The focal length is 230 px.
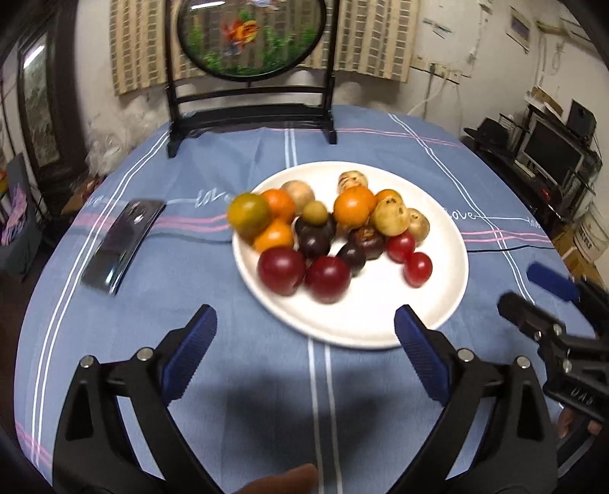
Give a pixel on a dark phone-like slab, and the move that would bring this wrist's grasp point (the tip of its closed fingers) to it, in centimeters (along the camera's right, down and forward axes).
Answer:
[121, 243], offset (-23.1, -3.1, 10.0)

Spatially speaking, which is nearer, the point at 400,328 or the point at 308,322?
the point at 400,328

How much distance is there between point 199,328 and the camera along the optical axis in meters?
0.090

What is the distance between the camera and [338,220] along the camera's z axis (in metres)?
0.231

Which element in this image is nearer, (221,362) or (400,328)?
(400,328)

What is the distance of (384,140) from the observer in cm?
46.3

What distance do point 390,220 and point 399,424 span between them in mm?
187

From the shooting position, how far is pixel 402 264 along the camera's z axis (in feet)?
0.779

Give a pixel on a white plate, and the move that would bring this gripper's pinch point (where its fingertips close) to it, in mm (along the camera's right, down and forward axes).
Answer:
(437, 300), offset (130, 23, 65)

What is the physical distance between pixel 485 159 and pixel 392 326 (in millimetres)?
1291

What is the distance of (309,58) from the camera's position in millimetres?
799

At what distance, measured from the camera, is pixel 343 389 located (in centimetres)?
15.6

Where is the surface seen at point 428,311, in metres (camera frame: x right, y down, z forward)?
(0.115, 0.066, 0.188)

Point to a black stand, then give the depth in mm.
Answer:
[251, 114], 444 mm

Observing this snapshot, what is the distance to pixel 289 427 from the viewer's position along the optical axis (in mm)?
133

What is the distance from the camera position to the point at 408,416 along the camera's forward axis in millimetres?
136

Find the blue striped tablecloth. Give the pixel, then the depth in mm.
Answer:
[228,380], 154 mm

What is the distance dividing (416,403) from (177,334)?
186 millimetres

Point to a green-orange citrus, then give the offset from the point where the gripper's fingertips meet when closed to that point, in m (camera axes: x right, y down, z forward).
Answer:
(249, 216), offset (-0.047, -0.056, 0.068)

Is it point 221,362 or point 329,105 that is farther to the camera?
point 329,105

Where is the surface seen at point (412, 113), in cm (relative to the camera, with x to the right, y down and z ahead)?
(56.7, -67.2, 100.4)

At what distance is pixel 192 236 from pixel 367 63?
0.962m

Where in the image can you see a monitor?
[548, 156]
